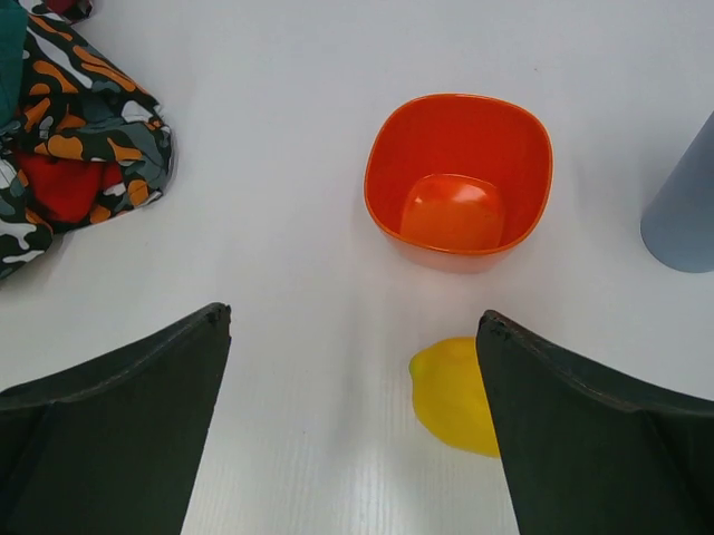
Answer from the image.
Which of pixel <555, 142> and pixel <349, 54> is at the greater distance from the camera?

Pixel <349, 54>

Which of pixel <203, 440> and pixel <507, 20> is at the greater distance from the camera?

Pixel <507, 20>

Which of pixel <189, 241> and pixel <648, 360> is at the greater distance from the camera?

Pixel <189, 241>

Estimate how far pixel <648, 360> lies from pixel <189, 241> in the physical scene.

About 349 mm

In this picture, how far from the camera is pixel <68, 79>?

About 347 mm

